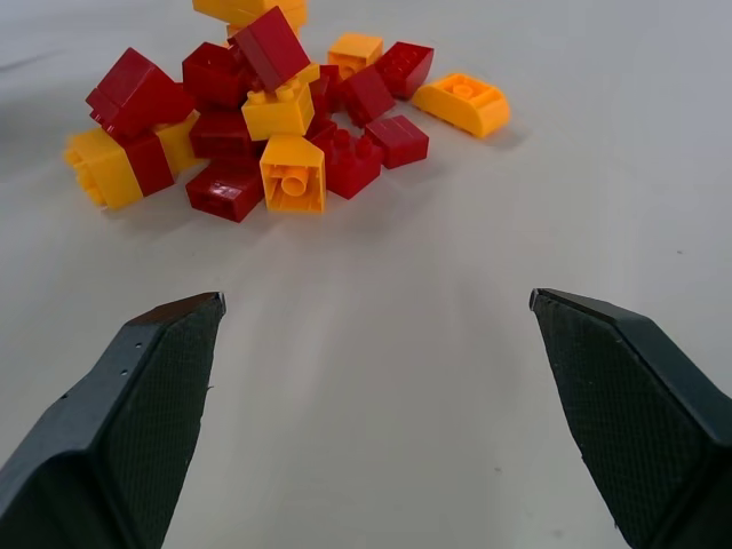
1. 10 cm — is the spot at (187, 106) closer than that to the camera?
Nope
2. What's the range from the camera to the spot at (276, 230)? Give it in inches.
8.8 in or so.
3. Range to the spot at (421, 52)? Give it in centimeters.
Roughly 31.9 cm from the viewpoint.
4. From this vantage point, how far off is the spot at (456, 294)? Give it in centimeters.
Roughly 19.5 cm from the viewpoint.
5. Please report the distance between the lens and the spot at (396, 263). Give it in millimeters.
Maybe 208 mm.
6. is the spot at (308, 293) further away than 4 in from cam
Yep
